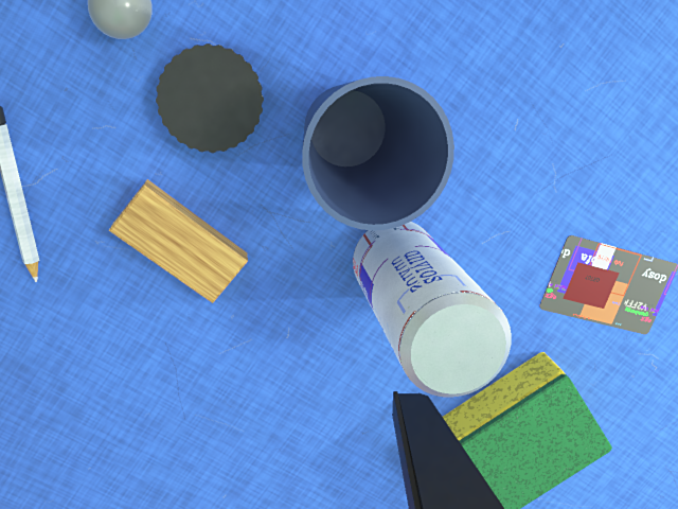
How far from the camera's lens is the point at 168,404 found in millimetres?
451

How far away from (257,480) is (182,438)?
6.2cm

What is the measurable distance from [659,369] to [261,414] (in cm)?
28.5

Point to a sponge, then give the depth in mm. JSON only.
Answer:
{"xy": [529, 432], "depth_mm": 454}

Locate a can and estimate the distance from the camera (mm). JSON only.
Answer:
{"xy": [431, 311], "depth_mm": 310}

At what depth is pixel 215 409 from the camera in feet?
1.502

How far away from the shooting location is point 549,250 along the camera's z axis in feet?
1.505

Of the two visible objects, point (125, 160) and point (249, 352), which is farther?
point (249, 352)

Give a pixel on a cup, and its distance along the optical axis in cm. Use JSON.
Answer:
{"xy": [376, 152], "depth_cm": 41.6}

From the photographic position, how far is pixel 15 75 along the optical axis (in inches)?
14.79

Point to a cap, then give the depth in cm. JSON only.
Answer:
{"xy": [209, 98], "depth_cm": 38.2}

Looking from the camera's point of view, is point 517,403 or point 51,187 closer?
point 51,187

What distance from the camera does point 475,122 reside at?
1.391 ft

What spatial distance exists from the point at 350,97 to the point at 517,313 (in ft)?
0.609

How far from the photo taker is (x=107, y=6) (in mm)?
343

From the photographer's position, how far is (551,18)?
41.1cm

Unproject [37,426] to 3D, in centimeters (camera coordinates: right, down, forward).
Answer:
(-19.4, 11.1, 44.2)

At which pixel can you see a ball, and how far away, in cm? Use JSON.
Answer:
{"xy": [121, 17], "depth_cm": 34.6}

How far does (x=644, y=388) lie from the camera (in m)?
0.505

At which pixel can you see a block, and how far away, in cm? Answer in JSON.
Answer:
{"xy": [179, 242], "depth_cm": 40.0}

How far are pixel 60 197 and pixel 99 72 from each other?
0.076 meters

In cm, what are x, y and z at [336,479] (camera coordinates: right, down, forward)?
(-0.2, 15.9, 48.9)
